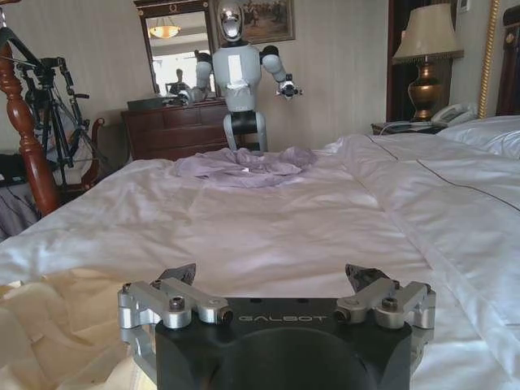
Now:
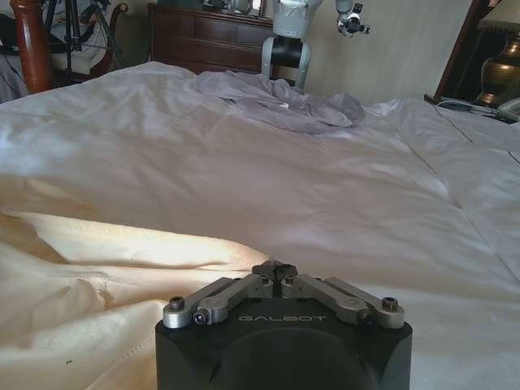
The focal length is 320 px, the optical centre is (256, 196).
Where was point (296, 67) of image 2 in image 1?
[256, 132]
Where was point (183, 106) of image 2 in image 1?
[167, 191]
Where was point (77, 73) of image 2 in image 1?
[71, 185]
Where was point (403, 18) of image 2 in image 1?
[337, 67]
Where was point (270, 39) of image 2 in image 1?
[228, 116]
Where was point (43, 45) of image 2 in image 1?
[47, 173]
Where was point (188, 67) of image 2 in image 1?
[165, 156]
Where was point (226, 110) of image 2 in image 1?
[201, 185]
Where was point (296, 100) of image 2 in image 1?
[256, 162]
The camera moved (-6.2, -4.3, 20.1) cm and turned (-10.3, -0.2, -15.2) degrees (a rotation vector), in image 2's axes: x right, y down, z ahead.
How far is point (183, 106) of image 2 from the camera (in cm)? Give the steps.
In image 1: (167, 191)
Lens distortion: small
With the camera's turn undone = (167, 191) rotated by (10.3, 0.2, 15.2) degrees = (178, 110)
Parallax in x = 178 - 183 = -5 px, too small to triangulate
Depth by eye ≈ 92.3 cm
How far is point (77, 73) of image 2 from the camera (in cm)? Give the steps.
In image 1: (71, 185)
Lens distortion: small
With the camera's turn undone = (71, 185) rotated by (10.3, 0.2, 15.2) degrees = (83, 77)
Parallax in x = 83 - 77 = 6 px, too small to triangulate
Depth by eye ≈ 269.6 cm
